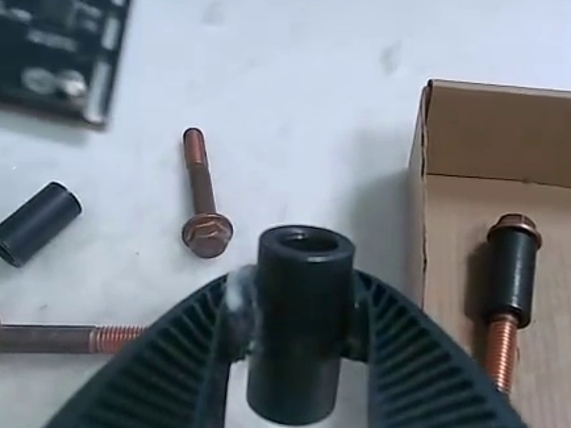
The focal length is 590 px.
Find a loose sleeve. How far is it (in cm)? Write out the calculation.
Location: (36, 220)
Edge pixels: (19, 207), (50, 241)
Apparent size = sqrt((50 - 19)^2 + (241 - 207)^2) = 46 px
Physical size: about 1.8 cm
Depth = focal length * physical size / apparent size = 590 * 1.8 / 46 = 23.1 cm
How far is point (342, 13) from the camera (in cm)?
38.6
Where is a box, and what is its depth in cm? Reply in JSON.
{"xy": [521, 132], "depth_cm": 24.6}
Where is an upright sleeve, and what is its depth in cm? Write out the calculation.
Location: (300, 350)
Edge pixels: (294, 424), (310, 227)
Apparent size = sqrt((310 - 294)^2 + (424 - 227)^2) = 198 px
Physical size: about 4.1 cm
Depth = focal length * physical size / apparent size = 590 * 4.1 / 198 = 12.2 cm
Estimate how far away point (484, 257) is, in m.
0.241
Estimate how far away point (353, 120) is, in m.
0.314
